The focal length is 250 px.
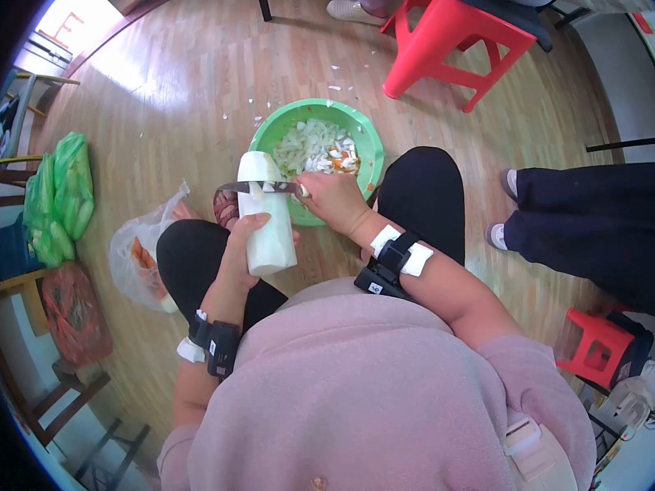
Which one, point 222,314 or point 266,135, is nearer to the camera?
point 222,314

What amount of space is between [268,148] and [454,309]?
60.3cm

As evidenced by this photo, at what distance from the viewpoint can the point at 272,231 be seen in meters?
0.30

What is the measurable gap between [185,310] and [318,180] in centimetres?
27.5

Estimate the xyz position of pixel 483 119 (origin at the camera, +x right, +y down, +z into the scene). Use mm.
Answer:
(586, -487, 740)

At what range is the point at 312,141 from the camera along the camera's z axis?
67.8 cm

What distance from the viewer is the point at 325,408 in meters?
0.16

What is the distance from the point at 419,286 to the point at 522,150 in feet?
3.10

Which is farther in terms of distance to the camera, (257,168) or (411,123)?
(411,123)

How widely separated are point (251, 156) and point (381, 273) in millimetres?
247

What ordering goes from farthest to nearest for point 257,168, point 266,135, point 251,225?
1. point 266,135
2. point 257,168
3. point 251,225

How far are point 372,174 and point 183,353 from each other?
0.57 m

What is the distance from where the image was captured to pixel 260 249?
297mm

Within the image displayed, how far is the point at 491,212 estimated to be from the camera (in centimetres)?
78.8

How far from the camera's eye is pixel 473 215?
787 millimetres

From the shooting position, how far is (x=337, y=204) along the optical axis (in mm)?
325

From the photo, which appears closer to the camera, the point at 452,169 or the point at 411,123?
the point at 452,169

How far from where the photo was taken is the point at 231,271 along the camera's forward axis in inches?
11.60

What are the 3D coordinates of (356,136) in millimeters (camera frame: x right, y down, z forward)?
(77, -305, 654)

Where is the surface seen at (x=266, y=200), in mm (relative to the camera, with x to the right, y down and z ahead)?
(-76, -55, 302)

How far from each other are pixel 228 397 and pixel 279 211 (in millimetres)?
225

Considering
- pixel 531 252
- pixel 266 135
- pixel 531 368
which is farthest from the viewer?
pixel 531 252

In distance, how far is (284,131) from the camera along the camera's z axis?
0.67m
